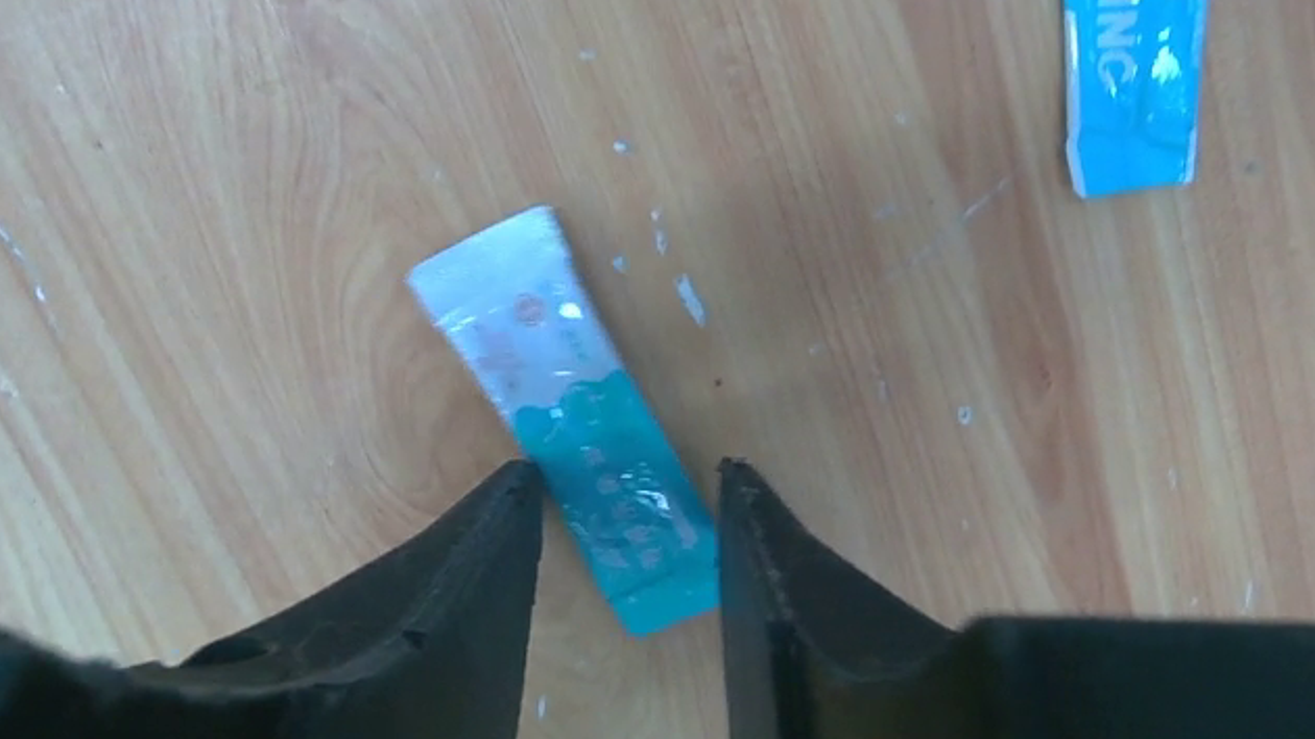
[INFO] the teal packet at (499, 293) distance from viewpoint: 14 cm
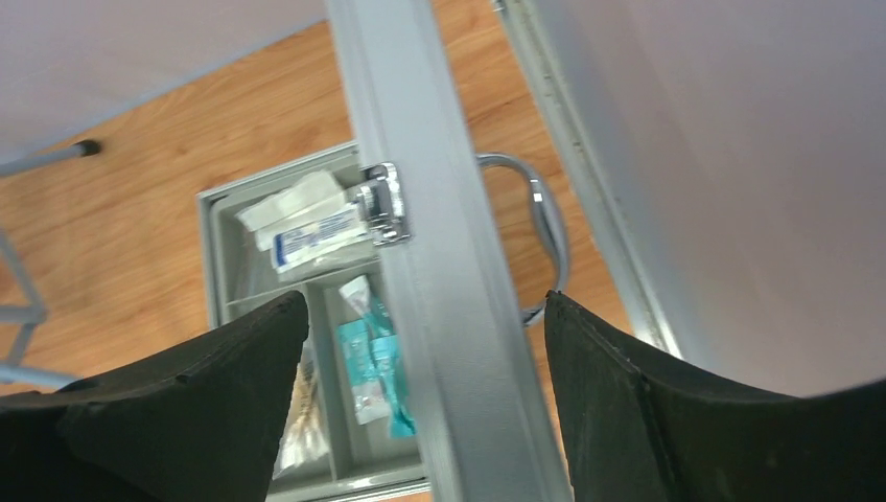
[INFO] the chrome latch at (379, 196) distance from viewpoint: 15 cm
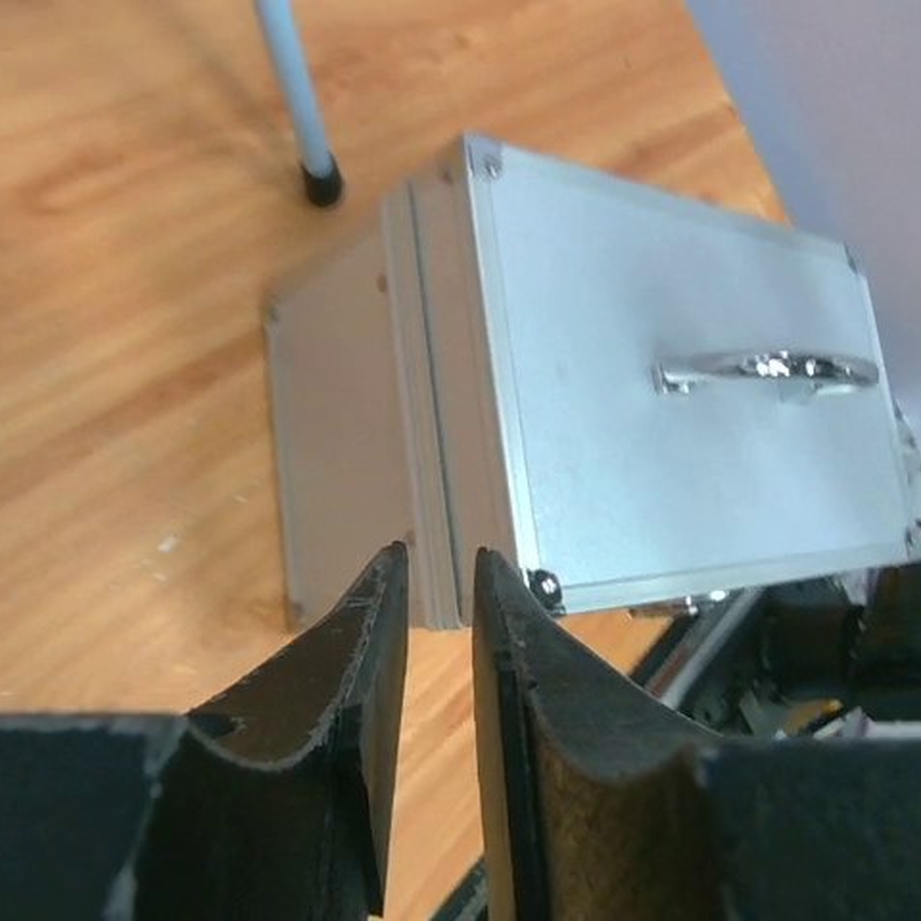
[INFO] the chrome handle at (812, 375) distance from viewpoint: 32 cm
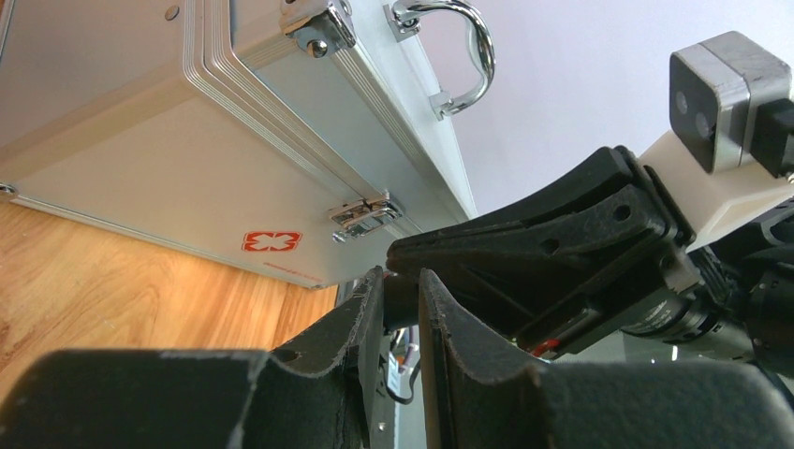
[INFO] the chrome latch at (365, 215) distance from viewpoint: 22 cm
